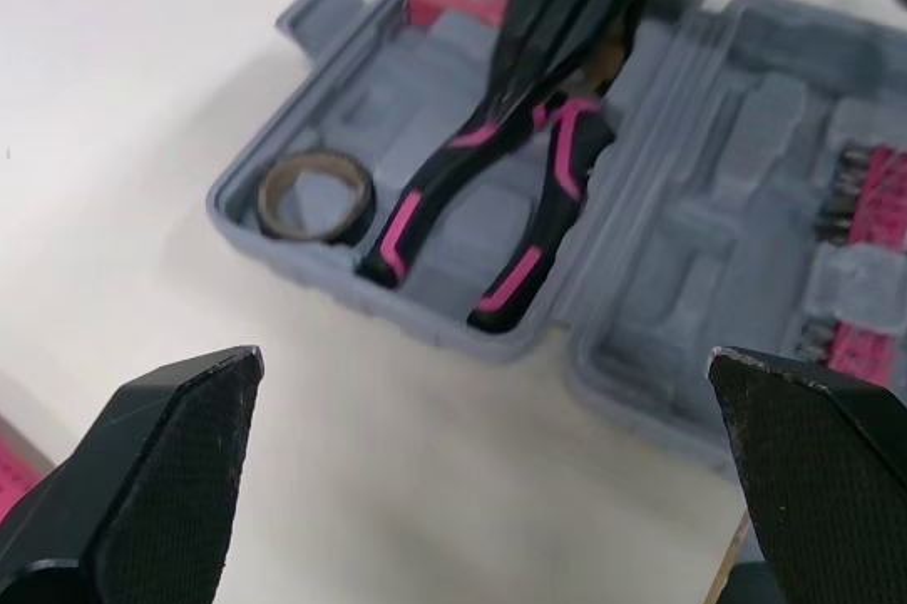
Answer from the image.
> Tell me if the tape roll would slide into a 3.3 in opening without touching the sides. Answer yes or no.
Yes
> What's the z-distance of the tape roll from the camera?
9.3 in
